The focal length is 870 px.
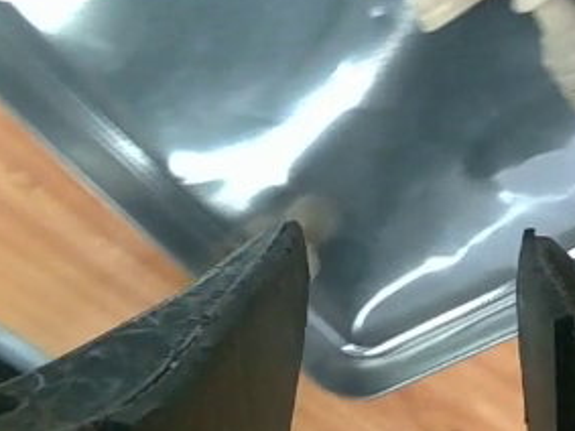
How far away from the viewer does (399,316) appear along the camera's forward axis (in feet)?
0.74

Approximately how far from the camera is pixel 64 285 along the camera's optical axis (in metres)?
0.26

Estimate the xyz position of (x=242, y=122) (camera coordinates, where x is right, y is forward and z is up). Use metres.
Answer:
(-0.009, 0.204, 0.021)

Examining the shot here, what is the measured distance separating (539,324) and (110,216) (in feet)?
0.49

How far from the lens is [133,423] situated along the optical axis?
0.07 metres

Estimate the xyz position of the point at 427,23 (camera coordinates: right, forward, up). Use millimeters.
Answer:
(26, 157, 35)

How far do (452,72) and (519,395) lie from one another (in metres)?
0.10

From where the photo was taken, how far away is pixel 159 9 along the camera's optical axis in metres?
0.19

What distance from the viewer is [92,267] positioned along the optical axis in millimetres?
249

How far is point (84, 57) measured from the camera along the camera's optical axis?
20.6 cm

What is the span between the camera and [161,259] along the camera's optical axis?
0.24m

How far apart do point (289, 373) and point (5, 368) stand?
176 millimetres

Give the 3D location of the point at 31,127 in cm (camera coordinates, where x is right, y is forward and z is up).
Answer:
(-5.7, 21.1, 2.1)

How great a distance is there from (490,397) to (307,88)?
10.0 centimetres

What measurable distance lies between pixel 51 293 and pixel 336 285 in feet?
0.28

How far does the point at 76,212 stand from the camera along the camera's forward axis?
0.24 metres

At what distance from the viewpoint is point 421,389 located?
0.24m

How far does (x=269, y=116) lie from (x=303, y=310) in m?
0.07
